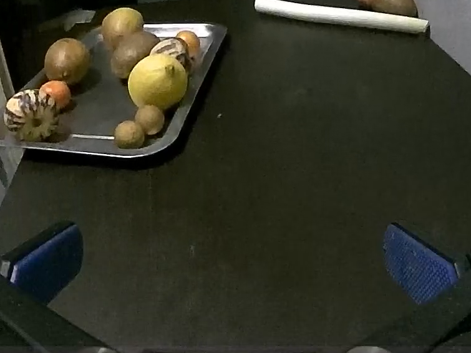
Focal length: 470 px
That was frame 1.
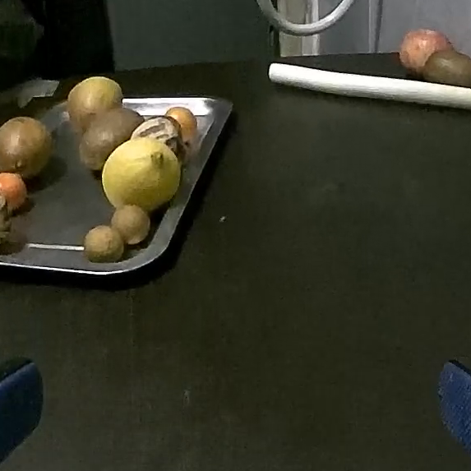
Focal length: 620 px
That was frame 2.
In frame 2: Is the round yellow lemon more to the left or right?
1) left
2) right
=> 1) left
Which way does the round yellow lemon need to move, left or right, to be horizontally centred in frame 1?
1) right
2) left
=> 1) right
